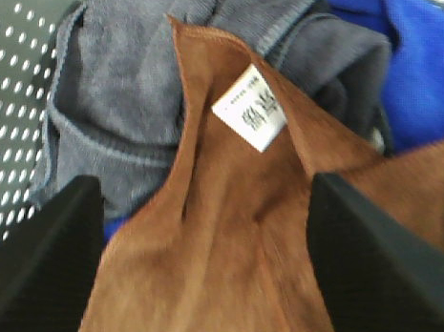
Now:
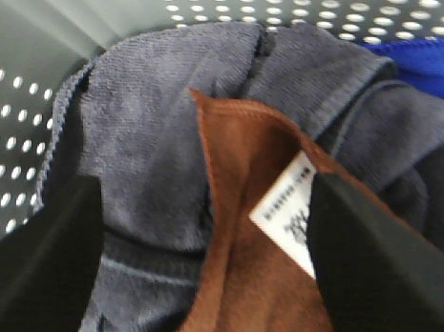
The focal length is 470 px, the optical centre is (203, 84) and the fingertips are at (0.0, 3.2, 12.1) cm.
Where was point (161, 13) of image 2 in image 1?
out of view
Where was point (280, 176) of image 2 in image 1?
[236, 83]
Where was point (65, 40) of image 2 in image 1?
out of view
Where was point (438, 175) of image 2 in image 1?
[355, 82]
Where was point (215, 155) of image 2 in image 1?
[186, 67]
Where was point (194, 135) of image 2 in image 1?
[170, 58]
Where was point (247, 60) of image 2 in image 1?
out of view
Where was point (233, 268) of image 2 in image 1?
[201, 151]
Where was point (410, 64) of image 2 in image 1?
[341, 2]
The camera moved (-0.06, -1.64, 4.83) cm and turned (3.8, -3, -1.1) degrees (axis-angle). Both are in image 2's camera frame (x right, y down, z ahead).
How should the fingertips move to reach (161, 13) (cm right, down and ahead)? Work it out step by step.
In image 1: out of view, so can't triangulate
Estimated depth ≈ 19.2 cm
Right of the camera = (x - centre x) × depth / focal length = (161 - 203) × 19.2 / 470 = -1.7 cm
Down from the camera = (y - centre y) × depth / focal length = (13 - 84) × 19.2 / 470 = -2.9 cm
Offset = (right, down, depth) - fingertips = (-1.7, -2.9, 19.2) - (0.0, 3.2, 12.1) = (-1.7, -6.1, 7.1) cm
Between the fingers? no
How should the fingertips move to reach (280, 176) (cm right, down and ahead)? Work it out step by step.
In image 1: (236, 83)
Lens distortion: small
Corrected for the turn = (236, 83) rotated by (-3.8, 3, 1.1) degrees = (261, 115)
Shift in y = 115 - 176 = -61 px
Pixels from centre = 115 - 84 = 31 px
Depth = (focal length × move down - pixels from centre × move ahead) / shift = (470 × (-1.64) - 31 × 4.83) / (-61) = (-770.8 - 149.73) / (-61) = -920.53 / (-61) = 15.1 cm
Right of the camera = (x - centre x) × depth / focal length = (280 - 203) × 15.1 / 470 = 2.5 cm
Down from the camera = (y - centre y) × depth / focal length = (176 - 84) × 15.1 / 470 = 3.0 cm
Offset = (right, down, depth) - fingertips = (2.5, 3.0, 15.1) - (0.0, 3.2, 12.1) = (2.5, -0.2, 3.0) cm
Between the fingers? no
